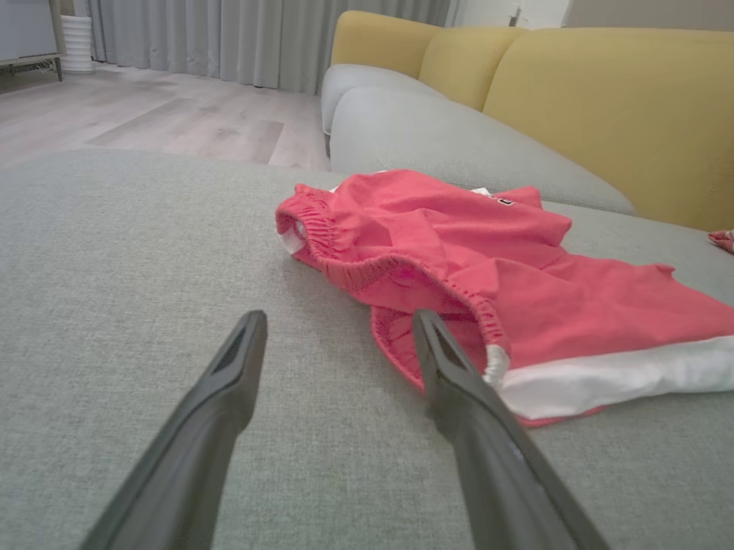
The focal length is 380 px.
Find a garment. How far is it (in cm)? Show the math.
Location: (586, 334)
Endpoints: (291, 197), (690, 391)
Apparent span = √((690 − 291)² + (391 − 197)²) = 444 px
Real span ≈ 25.9 cm
Depth = focal length × real span / apparent span = 380 × 25.9 / 444 = 22.2 cm
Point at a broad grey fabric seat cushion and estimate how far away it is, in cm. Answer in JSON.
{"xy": [50, 296], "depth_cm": 20.2}
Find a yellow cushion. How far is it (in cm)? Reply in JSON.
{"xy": [464, 52], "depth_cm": 186.6}
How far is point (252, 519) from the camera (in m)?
0.137
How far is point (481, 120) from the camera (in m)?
1.091
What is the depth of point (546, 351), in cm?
19.6
